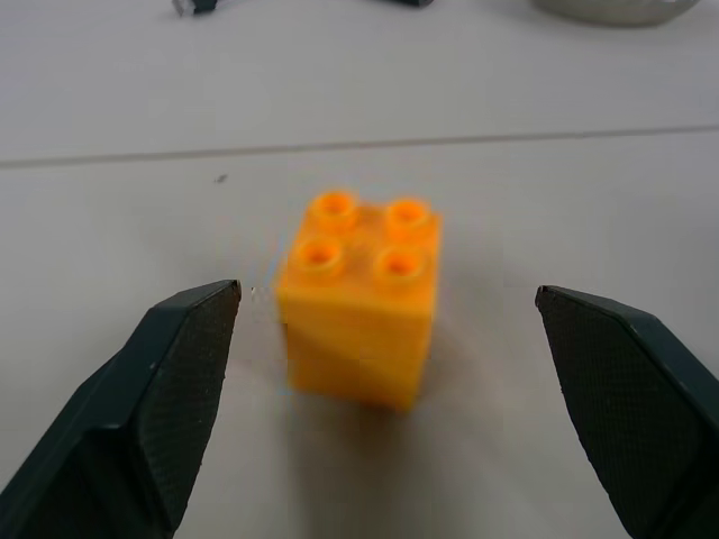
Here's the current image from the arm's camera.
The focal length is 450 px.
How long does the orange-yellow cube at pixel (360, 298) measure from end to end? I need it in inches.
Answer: ~1.9 in
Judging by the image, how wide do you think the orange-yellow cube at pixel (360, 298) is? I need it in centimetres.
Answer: ~3.3 cm
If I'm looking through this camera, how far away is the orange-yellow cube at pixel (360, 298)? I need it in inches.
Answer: ~3.6 in
